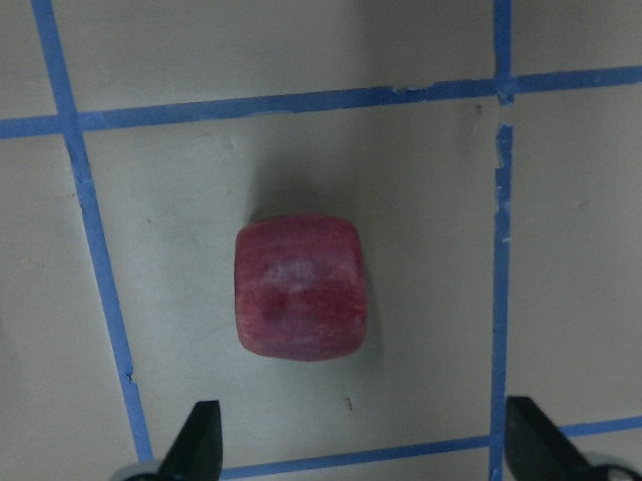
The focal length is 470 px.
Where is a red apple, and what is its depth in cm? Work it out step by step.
Location: (299, 283)
Endpoints: (300, 214), (300, 360)
Size in the image = 360 - 214 = 146 px
True size ≈ 7.2 cm
Depth = focal length × true size / size in the image = 470 × 7.2 / 146 = 23.2 cm
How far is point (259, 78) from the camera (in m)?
0.249
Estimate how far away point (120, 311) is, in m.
0.281
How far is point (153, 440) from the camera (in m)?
0.308
